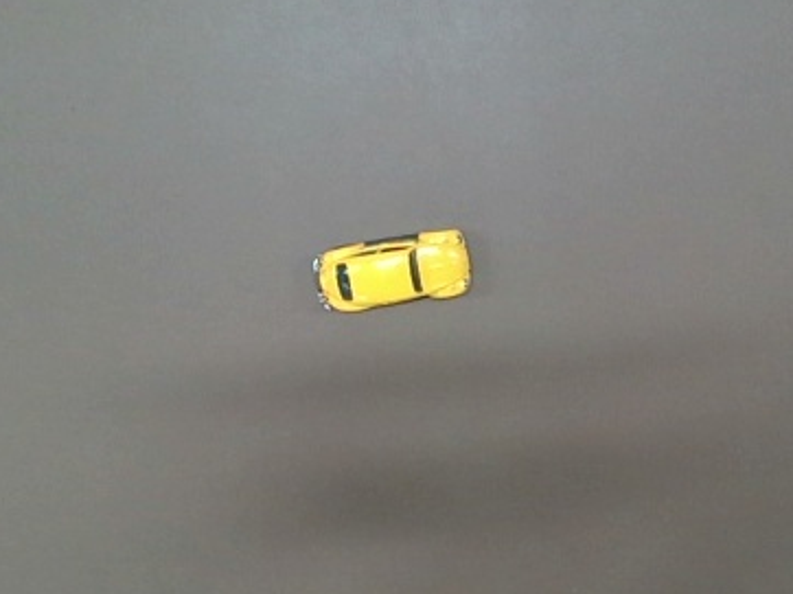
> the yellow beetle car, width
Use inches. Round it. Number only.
2
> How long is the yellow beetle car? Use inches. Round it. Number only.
4
